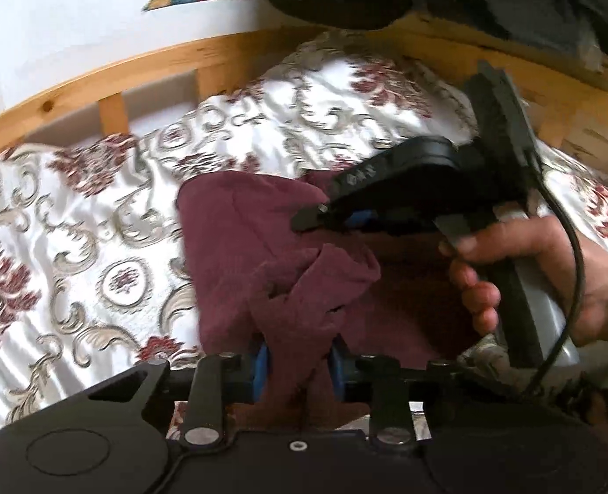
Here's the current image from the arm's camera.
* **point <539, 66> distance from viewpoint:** 374 millimetres
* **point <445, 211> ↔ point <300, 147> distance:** 287 millimetres
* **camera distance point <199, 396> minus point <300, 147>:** -369 millimetres
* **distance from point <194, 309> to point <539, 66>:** 618 millimetres
